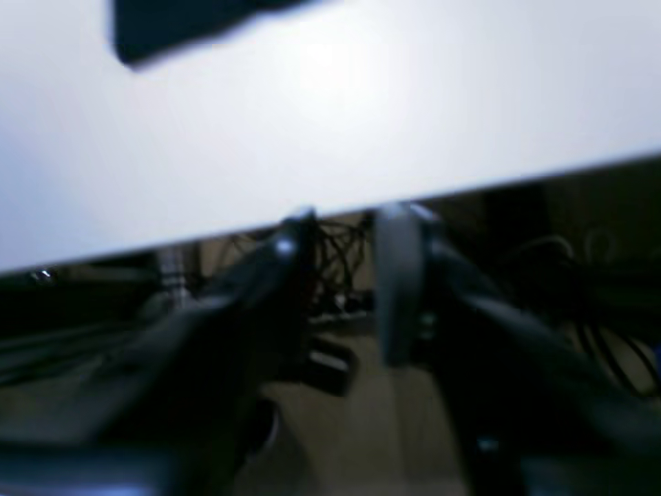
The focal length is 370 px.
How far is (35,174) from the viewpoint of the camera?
0.741ft

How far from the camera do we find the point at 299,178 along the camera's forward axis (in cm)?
17.9

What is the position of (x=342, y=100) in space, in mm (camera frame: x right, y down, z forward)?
(6, -69, 176)

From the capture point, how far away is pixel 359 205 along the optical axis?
17.1 cm

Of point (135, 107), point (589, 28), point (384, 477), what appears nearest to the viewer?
point (589, 28)

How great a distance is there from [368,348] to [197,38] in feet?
2.567

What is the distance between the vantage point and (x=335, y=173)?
175 mm

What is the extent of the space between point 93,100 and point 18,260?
4.04 inches

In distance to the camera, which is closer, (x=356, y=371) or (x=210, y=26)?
(x=210, y=26)

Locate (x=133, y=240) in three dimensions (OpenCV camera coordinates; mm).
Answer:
(-104, -4, 204)

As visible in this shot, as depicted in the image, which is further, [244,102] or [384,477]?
[384,477]

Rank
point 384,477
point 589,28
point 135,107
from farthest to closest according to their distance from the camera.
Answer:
point 384,477, point 135,107, point 589,28

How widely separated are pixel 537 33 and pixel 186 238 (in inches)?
7.35

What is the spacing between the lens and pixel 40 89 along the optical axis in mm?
227

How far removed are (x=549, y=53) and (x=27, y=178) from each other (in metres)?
0.282

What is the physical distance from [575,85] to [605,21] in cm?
2.8

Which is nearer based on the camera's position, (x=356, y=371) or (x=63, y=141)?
(x=63, y=141)

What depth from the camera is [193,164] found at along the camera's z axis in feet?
0.641

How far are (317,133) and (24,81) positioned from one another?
18.8 cm

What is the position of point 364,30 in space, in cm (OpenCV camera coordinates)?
(1.6, -10.1, 17.4)

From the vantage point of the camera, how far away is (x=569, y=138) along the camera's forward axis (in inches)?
5.79

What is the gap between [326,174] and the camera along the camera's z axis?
176 mm

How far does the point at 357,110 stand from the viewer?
0.569 feet
